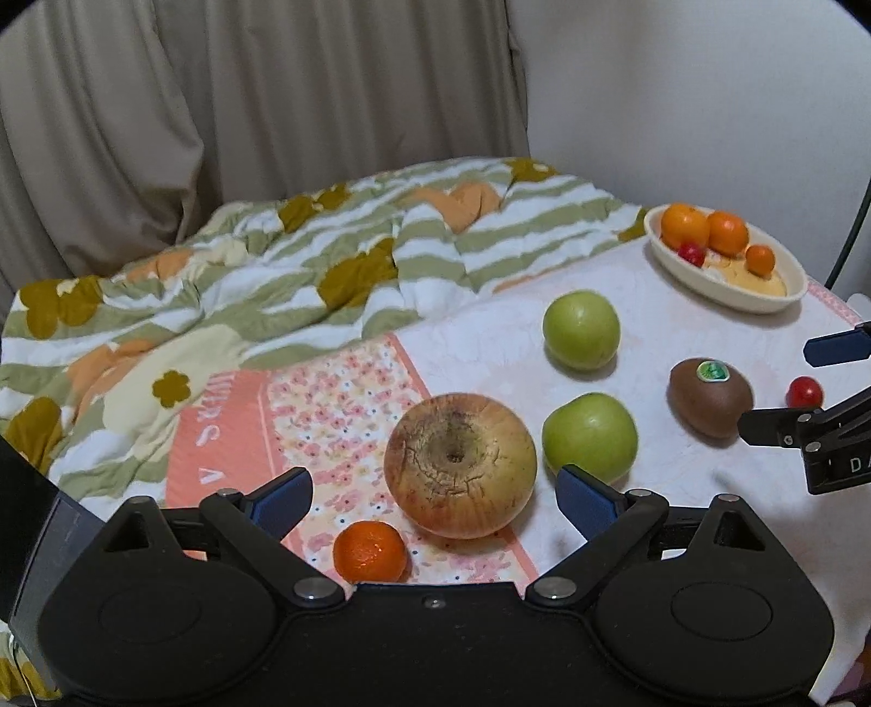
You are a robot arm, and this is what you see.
Is the 100 mm opening of the gripper too small for the big yellowish-red apple?

nope

Relative to the big yellowish-red apple near (460,464), where is the small mandarin near (370,550) along the camera's left/right, up/down and forward/back axes? Give it in mm. Positive means left and down and forward.

(41, 42, 3)

